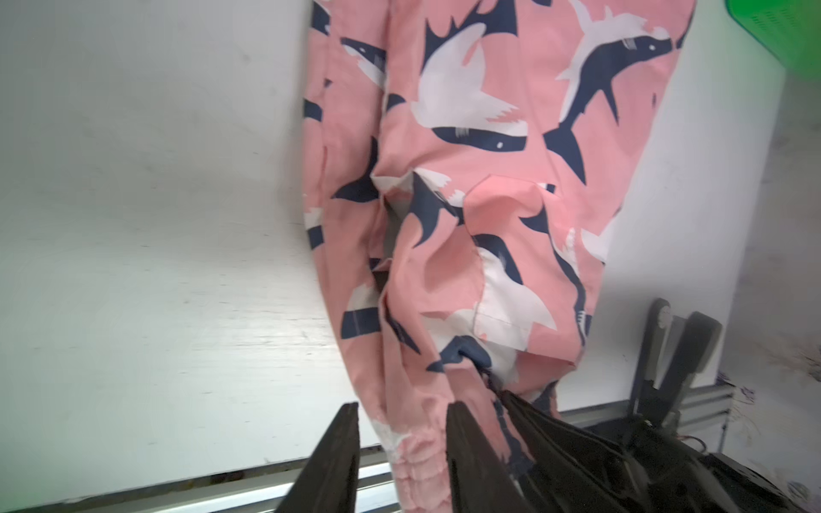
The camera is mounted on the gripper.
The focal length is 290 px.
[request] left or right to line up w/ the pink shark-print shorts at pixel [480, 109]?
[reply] right
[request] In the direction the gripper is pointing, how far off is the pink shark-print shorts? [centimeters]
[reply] 17.3
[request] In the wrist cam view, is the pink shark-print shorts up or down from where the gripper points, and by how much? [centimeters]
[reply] 8.1 up
